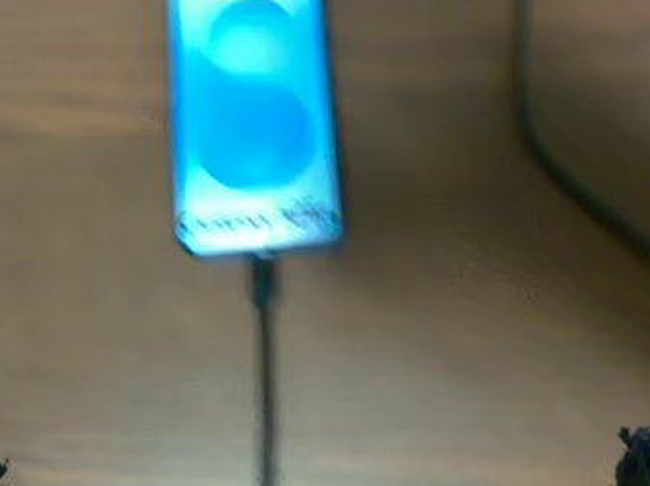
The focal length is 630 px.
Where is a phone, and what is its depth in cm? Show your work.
Location: (251, 114)
Endpoints: (171, 101), (330, 88)
Span in pixels = √((330 - 171)² + (101 - 88)²) = 160 px
Real span ≈ 7.6 cm
Depth = focal length × real span / span in pixels = 630 × 7.6 / 160 = 29.9 cm
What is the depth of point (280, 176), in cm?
28.5
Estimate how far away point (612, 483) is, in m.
0.250
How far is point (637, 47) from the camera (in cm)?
28.8
